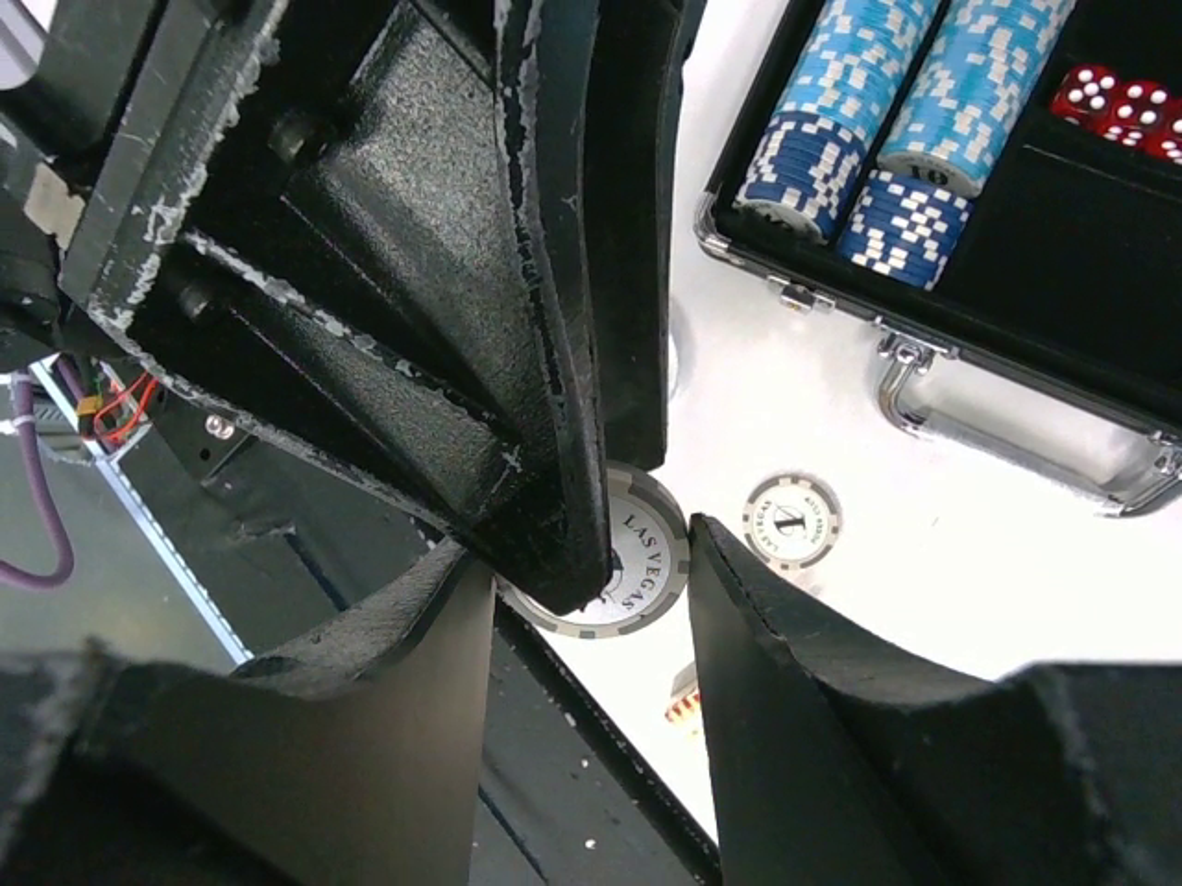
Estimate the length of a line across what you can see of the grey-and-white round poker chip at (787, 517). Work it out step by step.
Physical span ≈ 4.0 cm
Edges: (758, 488), (824, 554)
Span in the image = √((824 − 758)² + (554 − 488)²) = 93 px
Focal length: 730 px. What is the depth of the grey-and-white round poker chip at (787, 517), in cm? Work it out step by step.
Distance = focal length × physical span / span in the image = 730 × 4.0 / 93 = 31.4 cm
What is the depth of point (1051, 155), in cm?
27.4
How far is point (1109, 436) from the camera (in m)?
0.282
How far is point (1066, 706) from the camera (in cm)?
3.3
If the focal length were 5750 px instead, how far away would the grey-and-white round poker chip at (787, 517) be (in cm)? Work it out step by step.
Distance = focal length × physical span / span in the image = 5750 × 4.0 / 93 = 247.3 cm
